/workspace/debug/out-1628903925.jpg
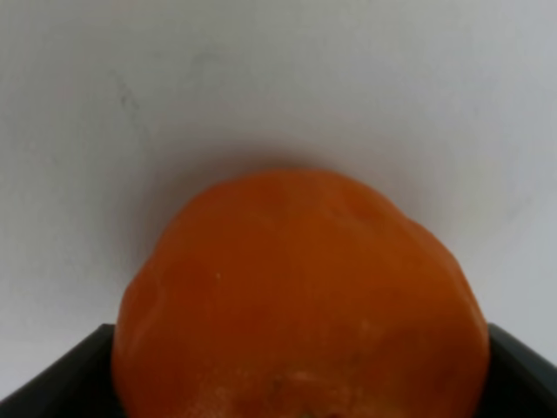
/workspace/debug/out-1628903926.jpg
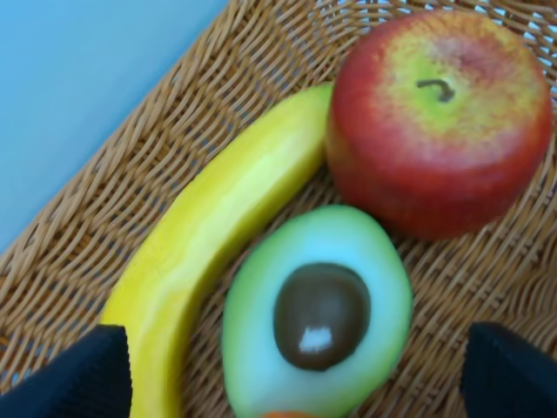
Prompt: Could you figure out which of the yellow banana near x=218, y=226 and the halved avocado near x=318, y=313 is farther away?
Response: The yellow banana.

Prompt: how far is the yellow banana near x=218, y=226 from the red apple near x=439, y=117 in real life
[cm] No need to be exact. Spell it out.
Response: Nine centimetres.

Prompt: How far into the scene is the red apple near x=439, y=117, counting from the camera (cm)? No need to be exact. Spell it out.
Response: Sixteen centimetres.

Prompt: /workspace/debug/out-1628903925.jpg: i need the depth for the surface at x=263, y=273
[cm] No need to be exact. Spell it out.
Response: Eight centimetres.

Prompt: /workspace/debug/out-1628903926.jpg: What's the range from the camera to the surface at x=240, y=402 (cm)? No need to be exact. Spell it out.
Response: Seventeen centimetres.

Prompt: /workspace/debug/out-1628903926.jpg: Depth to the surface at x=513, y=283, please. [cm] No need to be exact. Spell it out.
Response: Twenty-one centimetres.

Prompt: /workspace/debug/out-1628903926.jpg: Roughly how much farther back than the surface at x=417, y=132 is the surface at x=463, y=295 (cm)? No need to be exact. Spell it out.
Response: Five centimetres.

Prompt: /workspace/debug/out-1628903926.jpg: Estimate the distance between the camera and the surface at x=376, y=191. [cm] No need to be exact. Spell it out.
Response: Seventeen centimetres.

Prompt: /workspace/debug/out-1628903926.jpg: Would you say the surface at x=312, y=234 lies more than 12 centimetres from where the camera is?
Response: Yes.

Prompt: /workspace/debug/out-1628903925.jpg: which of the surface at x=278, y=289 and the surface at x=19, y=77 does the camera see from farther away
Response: The surface at x=19, y=77.

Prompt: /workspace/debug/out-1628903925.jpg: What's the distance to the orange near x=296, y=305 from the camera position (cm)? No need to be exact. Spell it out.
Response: Eight centimetres.

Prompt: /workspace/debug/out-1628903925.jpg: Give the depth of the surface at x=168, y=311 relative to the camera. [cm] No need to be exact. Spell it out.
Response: Eight centimetres.

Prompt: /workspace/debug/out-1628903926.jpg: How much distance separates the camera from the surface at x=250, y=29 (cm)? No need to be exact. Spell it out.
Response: Twenty-two centimetres.

